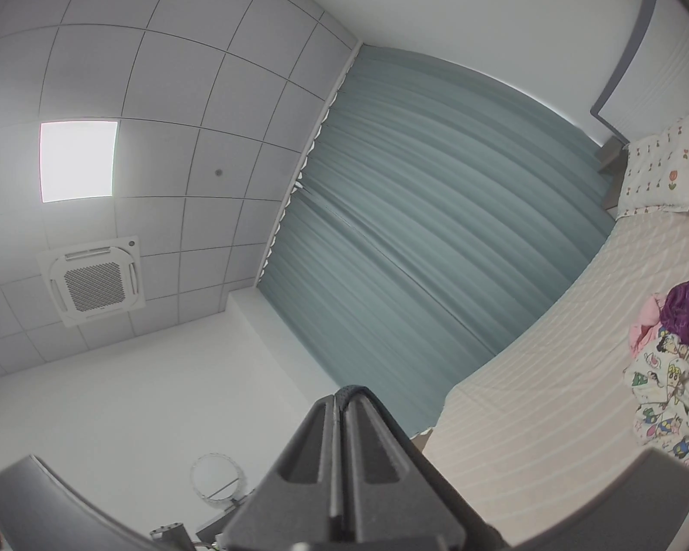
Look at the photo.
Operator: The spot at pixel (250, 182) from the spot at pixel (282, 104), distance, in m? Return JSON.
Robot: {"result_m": 0.81}
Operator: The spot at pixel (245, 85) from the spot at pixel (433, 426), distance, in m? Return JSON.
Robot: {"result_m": 3.53}
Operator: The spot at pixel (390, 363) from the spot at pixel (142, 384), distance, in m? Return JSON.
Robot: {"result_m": 2.74}
